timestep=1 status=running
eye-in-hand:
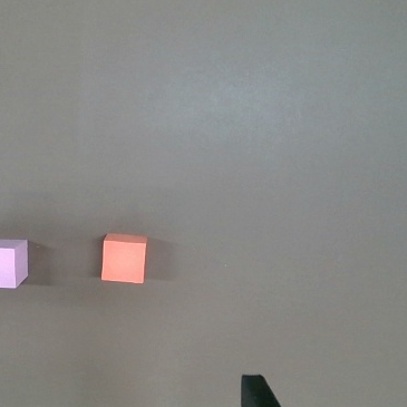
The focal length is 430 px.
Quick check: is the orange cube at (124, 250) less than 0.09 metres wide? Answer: Yep
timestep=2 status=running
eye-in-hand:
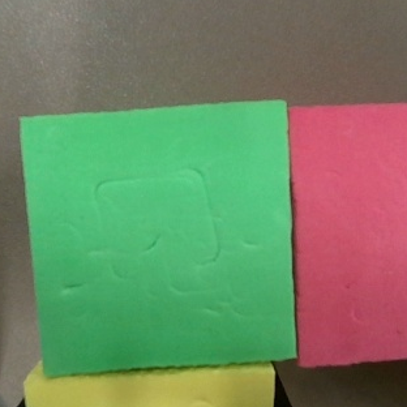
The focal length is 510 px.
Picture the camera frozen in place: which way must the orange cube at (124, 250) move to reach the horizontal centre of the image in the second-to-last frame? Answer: Right
